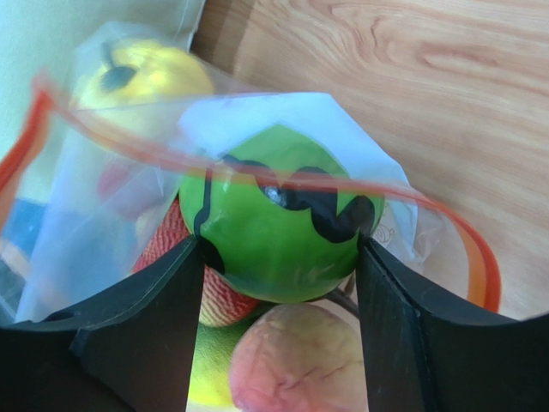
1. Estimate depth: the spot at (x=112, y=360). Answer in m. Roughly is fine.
0.07 m or so.
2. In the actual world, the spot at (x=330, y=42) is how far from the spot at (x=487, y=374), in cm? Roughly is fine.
I'd say 28 cm.
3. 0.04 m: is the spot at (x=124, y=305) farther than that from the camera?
Yep.
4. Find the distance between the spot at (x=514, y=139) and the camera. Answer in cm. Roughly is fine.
Looks like 22 cm.
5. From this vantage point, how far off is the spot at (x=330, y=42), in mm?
I'd estimate 285 mm.
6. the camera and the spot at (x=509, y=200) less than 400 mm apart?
Yep.
